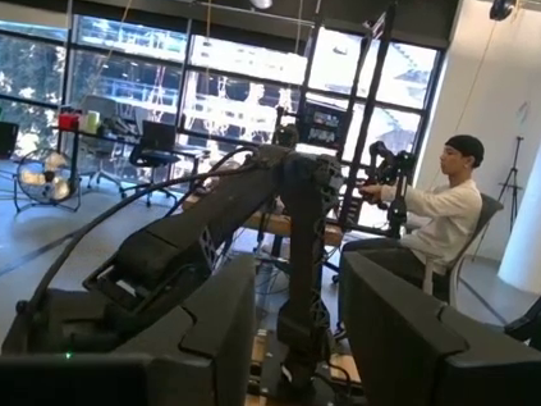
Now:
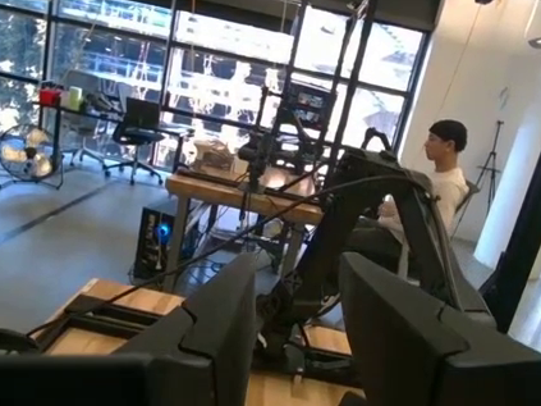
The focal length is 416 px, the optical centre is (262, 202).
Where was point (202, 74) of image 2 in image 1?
[217, 97]
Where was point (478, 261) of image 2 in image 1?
[504, 281]
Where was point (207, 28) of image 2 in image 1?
[222, 52]
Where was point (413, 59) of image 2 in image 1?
[428, 77]
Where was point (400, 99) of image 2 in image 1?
[416, 117]
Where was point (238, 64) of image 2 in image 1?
[252, 86]
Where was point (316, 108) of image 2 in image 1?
[332, 127]
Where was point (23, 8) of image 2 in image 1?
[44, 37]
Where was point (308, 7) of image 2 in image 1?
[322, 28]
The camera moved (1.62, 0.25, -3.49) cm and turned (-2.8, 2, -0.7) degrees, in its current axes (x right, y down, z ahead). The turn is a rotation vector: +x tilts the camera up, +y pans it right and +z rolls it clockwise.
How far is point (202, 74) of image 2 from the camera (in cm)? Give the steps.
In image 1: (217, 97)
Lens distortion: small
With the camera's turn undone = (217, 97) rotated by (2.8, -2, 0.7) degrees = (203, 74)
Parallax in x = 203 − 202 = 1 px, too small to triangulate
Depth by eye ≈ 451.7 cm
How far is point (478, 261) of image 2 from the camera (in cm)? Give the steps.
In image 1: (504, 281)
Lens distortion: small
With the camera's turn undone = (504, 281) rotated by (2.8, -2, 0.7) degrees = (482, 262)
Parallax in x = 482 − 478 = 4 px, too small to triangulate
Depth by eye ≈ 434.9 cm
